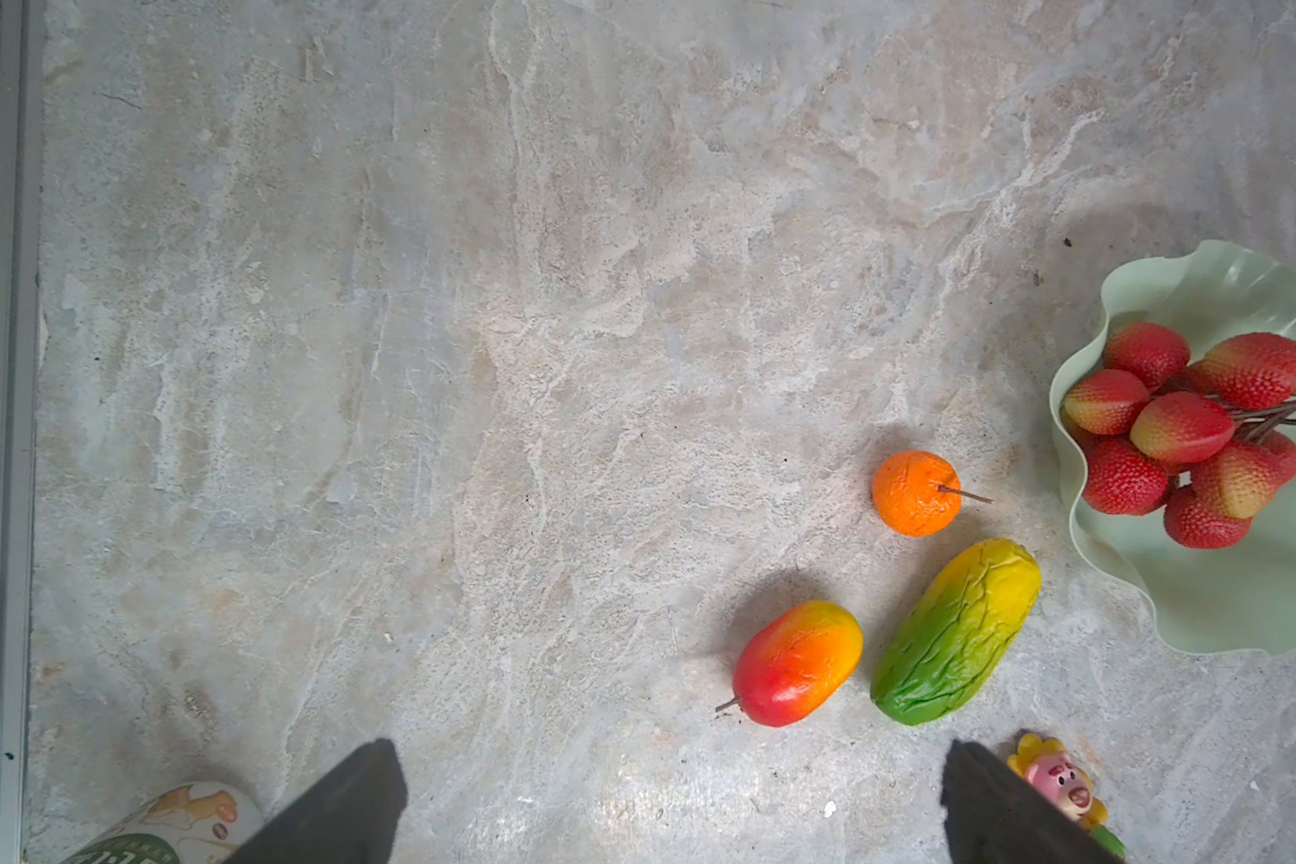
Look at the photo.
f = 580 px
How long is the green-to-yellow fruit please (centimeters)? Return JSON.
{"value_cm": 11.7}
Could you check which is nearer to the camera, the pale green fruit bowl or the mango at 799,660? Return JSON.
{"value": "mango"}
What's the end-to-end length of the mango at 799,660 (centimeters)? Return JSON.
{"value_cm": 7.7}
